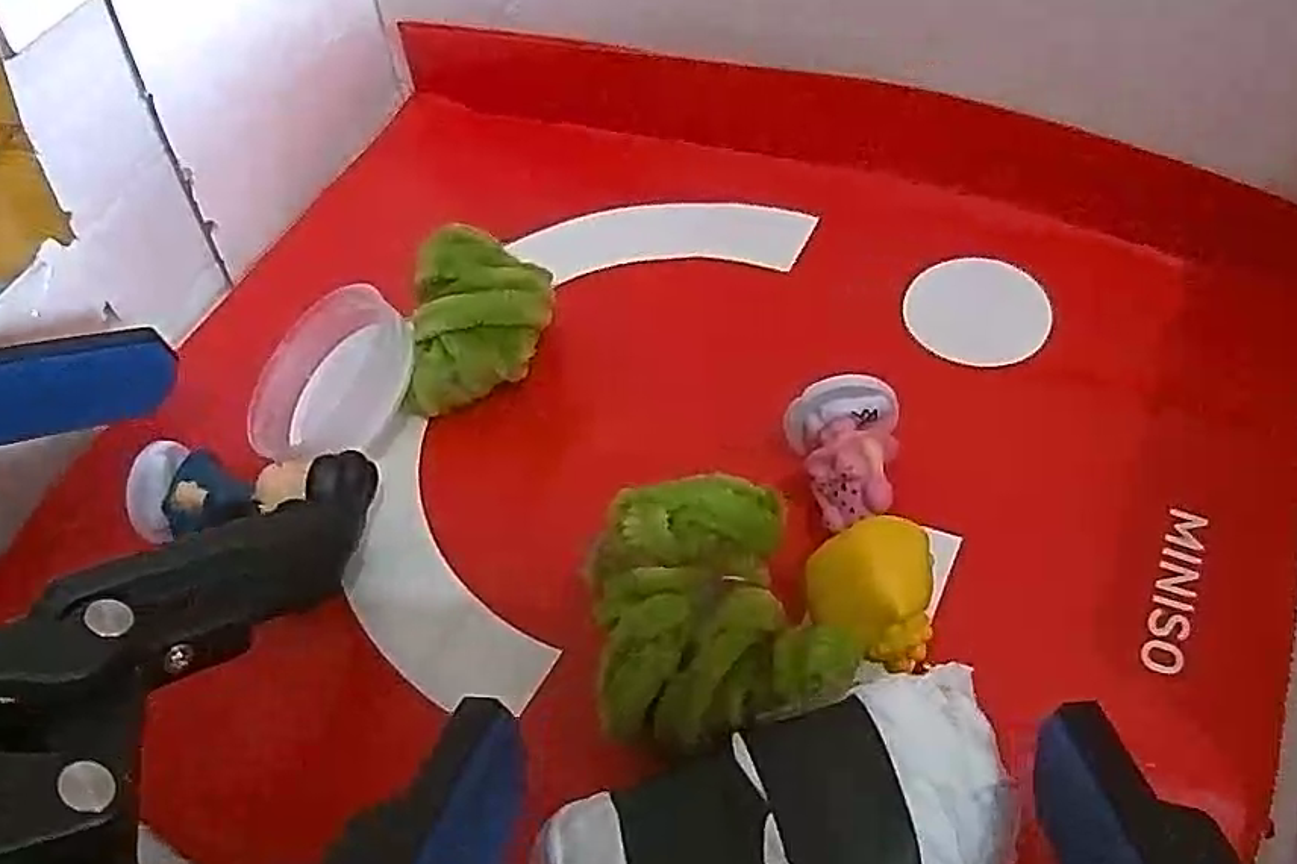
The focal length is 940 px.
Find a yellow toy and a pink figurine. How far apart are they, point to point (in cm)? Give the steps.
Yellow toy: at (868, 579), depth: about 14.0 cm
Pink figurine: at (843, 422), depth: about 16.2 cm
Difference across the image: about 2.5 cm
Depth difference = 16.2 - 14.0 = 2.2 cm
Straight-line distance = sqrt(difference across the image^2 + depth difference^2) = sqrt(2.5^2 + 2.2^2) = 3.3 cm
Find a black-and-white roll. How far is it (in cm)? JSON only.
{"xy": [852, 825], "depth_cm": 11.3}
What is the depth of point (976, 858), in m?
0.113
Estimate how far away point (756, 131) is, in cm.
22.3
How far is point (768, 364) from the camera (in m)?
0.192
